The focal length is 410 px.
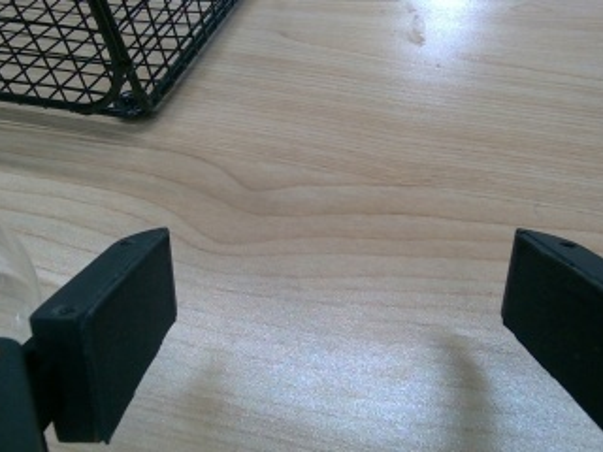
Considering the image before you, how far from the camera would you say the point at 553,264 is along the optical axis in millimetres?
76

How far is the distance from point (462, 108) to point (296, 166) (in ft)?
0.263

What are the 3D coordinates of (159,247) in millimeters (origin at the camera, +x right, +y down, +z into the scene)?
(-30, 5, 87)

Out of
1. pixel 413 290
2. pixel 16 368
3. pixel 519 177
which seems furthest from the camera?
pixel 519 177

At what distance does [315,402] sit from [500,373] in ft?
0.165

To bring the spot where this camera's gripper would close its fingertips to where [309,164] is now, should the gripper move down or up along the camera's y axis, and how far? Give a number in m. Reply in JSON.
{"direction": "up", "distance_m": 0.030}

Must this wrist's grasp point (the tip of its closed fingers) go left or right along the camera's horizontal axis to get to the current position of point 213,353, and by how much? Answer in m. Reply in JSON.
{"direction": "left", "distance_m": 0.034}

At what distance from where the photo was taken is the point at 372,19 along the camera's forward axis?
0.225 metres

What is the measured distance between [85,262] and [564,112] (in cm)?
19.8

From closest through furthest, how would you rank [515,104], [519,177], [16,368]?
[16,368] → [519,177] → [515,104]

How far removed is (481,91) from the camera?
7.29 inches

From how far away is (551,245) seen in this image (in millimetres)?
80

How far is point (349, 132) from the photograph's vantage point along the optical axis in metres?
0.170

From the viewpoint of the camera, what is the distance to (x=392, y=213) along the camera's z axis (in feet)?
0.472

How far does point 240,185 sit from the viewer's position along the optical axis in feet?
0.503

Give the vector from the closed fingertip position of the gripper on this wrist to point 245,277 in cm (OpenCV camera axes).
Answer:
(-2.7, 1.0, 1.7)

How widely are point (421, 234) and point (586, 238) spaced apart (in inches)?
2.18

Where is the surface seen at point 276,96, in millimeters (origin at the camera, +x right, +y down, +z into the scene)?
(-11, -59, 186)

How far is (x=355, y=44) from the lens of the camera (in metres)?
0.210

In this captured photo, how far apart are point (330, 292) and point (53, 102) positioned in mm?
146

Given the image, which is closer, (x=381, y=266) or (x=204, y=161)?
(x=381, y=266)

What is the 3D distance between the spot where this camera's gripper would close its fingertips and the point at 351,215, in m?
0.034

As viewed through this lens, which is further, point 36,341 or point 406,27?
point 406,27

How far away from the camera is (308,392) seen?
108 millimetres

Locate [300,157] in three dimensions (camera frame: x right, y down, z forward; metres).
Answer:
(0.000, -0.027, 0.162)

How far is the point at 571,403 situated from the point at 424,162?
91 mm

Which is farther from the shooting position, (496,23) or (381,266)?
(496,23)
